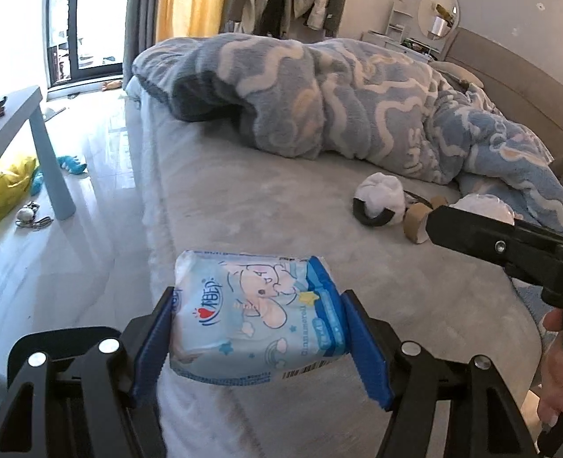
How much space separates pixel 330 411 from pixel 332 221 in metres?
0.19

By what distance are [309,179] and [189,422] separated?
30.0 centimetres

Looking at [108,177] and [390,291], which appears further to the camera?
[108,177]

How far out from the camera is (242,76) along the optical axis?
10.47 inches

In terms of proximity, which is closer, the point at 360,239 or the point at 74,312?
the point at 360,239

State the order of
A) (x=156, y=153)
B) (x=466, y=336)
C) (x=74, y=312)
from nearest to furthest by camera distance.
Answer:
(x=466, y=336), (x=156, y=153), (x=74, y=312)

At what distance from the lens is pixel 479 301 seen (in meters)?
0.25

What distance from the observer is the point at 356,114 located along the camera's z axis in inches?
13.81

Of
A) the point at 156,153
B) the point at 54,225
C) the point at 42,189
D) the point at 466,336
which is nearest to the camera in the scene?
the point at 466,336

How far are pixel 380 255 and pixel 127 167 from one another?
1.04m

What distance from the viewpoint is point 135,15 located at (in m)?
1.14

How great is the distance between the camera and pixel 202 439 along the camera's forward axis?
0.518ft

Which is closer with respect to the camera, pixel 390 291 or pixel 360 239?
pixel 390 291

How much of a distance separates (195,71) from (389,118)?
0.932 feet

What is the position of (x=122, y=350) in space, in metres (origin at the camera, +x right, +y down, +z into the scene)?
(-0.048, 0.038, 0.067)

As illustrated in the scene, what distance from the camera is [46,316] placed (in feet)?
1.60

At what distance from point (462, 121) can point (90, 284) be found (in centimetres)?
93.8

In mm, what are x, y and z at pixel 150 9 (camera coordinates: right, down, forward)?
(-795, -1384, 1152)

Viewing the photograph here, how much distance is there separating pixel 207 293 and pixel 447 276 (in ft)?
0.91

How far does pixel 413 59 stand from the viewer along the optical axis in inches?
18.26

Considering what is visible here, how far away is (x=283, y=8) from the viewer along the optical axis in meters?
1.39

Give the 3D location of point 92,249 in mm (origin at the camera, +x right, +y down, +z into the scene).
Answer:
(-558, 66, 670)

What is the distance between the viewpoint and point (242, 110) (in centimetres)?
32.9
